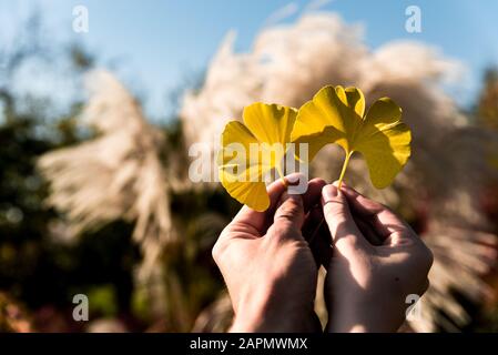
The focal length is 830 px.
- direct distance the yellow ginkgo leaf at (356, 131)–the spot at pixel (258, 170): 8cm
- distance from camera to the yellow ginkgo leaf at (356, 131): 63cm
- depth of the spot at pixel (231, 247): 64cm
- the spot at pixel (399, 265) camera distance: 60cm
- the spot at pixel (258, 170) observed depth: 63cm
